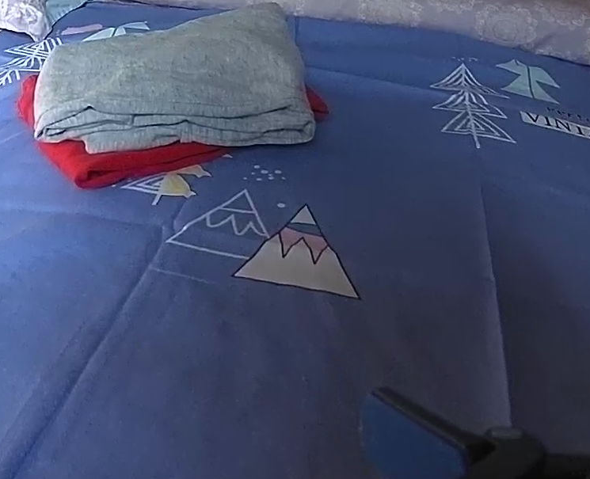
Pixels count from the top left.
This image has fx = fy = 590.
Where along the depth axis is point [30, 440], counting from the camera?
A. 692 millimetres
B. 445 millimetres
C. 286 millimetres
C.
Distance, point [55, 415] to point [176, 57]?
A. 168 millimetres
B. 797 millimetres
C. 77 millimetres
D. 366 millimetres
D.
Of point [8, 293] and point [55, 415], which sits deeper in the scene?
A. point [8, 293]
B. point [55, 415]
A.
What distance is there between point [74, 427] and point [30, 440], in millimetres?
26 millimetres
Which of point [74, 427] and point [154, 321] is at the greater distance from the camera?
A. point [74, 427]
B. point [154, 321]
B.
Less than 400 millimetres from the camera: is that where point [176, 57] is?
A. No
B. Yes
A.
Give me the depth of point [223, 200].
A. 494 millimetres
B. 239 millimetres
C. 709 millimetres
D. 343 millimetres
A.
